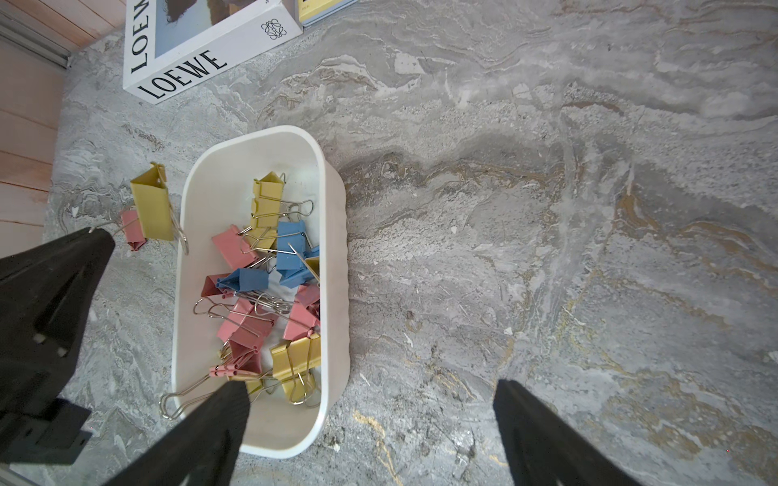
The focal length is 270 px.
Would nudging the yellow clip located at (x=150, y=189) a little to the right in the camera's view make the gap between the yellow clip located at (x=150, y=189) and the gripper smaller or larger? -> smaller
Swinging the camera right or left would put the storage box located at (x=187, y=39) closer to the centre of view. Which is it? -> left
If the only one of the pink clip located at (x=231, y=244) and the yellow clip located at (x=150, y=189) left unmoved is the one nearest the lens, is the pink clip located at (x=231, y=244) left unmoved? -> no
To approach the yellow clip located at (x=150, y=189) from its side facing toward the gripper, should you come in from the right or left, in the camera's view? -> right
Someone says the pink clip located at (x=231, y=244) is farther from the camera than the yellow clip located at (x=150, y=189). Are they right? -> yes
